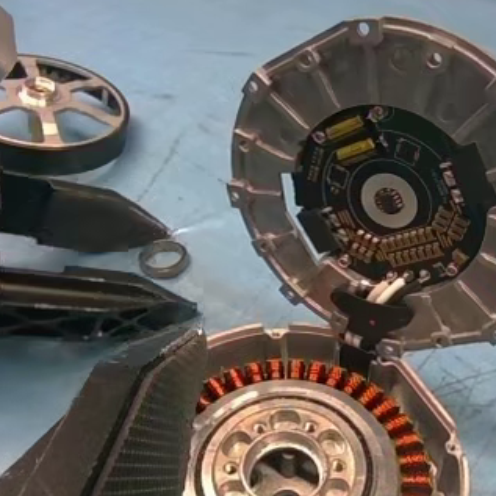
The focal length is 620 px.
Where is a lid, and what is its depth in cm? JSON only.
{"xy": [420, 168], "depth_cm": 15.8}
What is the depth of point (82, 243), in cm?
25.4
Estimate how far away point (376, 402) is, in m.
0.186
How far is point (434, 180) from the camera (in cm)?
15.8
